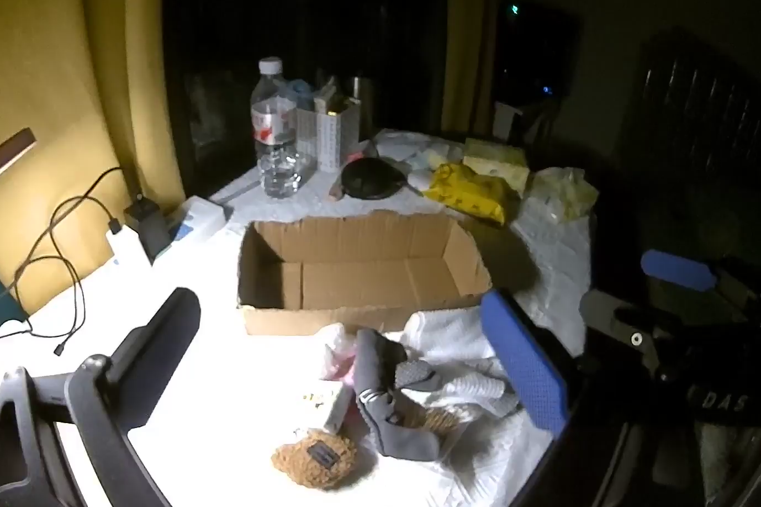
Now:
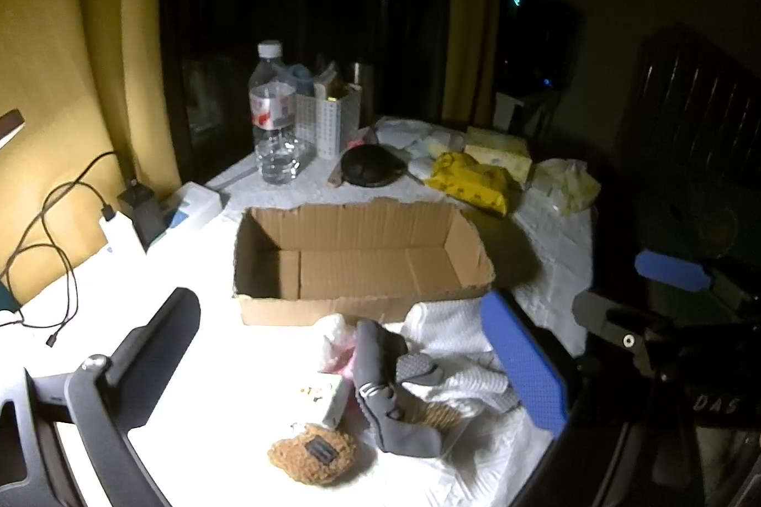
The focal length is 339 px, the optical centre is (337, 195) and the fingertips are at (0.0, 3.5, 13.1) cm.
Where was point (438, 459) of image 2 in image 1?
[437, 462]
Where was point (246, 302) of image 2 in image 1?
[250, 312]
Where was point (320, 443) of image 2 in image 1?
[322, 447]
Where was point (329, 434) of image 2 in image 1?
[330, 439]
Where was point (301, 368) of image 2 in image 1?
[303, 376]
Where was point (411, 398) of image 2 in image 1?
[410, 404]
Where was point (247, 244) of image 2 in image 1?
[250, 256]
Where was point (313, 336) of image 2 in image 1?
[315, 344]
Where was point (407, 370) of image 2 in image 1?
[405, 376]
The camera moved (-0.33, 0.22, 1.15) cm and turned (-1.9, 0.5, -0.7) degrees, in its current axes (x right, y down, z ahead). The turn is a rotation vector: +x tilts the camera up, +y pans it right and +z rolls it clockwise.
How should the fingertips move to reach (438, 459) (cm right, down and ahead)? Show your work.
Same point in image 1: (437, 462)
Lens distortion: too large to triangulate
Depth ≈ 20.3 cm
Right of the camera ≈ 8.2 cm
Down from the camera ≈ 21.3 cm
Offset = (right, down, depth) - fingertips = (8.2, 21.3, 20.3) - (0.0, 3.5, 13.1) = (8.2, 17.8, 7.2) cm
Between the fingers? no
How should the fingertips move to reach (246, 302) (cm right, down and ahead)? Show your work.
Same point in image 1: (250, 312)
Lens distortion: small
Without the rotation = (250, 312) rotated by (1.9, -0.5, 0.7) degrees = (246, 299)
Parallax in y = 299 - 302 = -3 px, too small to triangulate
Depth ≈ 28.9 cm
Right of the camera ≈ -8.2 cm
Down from the camera ≈ 9.7 cm
Offset = (right, down, depth) - fingertips = (-8.2, 9.7, 28.9) - (0.0, 3.5, 13.1) = (-8.2, 6.2, 15.8) cm
Between the fingers? no
